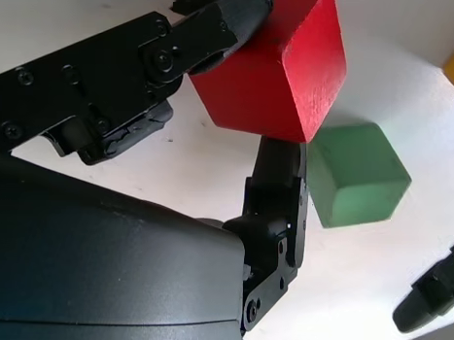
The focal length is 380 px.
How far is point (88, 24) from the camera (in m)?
0.165
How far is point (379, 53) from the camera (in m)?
0.191
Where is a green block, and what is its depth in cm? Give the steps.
Location: (358, 178)
Opposite edges: (352, 127), (364, 222)
Size in the image = sqrt((364 - 352)^2 + (222 - 127)^2) = 96 px
Real size: about 5.5 cm
Distance = focal length * real size / size in the image = 380 * 5.5 / 96 = 21.8 cm
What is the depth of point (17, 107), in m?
0.073
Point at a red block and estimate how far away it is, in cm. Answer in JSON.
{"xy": [276, 87], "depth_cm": 12.6}
